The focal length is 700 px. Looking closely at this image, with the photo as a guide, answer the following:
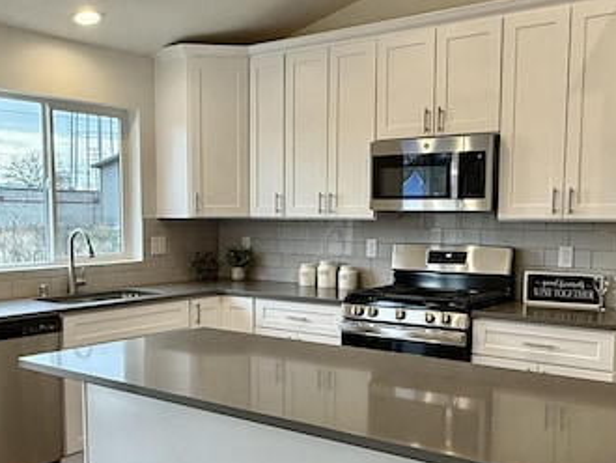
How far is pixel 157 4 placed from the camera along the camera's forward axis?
4076 mm

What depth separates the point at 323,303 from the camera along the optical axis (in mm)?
4004

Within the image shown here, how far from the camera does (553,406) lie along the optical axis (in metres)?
1.74

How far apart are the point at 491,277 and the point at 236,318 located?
1604 mm

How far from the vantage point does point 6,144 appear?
4081 millimetres

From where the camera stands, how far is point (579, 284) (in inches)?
142

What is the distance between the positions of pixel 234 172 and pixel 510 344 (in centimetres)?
217

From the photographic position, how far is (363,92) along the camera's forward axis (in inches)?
164

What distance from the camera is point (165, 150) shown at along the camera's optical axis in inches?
187

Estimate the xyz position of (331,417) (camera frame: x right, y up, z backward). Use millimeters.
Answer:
(56, -445, -1653)

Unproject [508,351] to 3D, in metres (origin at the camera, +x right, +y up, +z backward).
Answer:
(0.96, -0.58, -3.34)

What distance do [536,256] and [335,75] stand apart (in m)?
1.58

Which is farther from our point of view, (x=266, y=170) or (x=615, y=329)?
(x=266, y=170)

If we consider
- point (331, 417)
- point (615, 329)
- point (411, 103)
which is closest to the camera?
point (331, 417)

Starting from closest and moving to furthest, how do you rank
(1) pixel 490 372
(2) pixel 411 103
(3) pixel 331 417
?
(3) pixel 331 417 < (1) pixel 490 372 < (2) pixel 411 103

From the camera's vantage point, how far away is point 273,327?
4.27 metres

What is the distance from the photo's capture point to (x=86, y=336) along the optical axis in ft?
12.2

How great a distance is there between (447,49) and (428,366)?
2165mm

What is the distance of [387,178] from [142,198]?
1728 mm

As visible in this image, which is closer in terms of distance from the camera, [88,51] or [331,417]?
[331,417]

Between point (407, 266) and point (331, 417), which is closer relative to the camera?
point (331, 417)

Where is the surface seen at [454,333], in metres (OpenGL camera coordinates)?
(0.72, -0.50, -3.43)

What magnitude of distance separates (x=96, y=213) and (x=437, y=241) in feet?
7.22
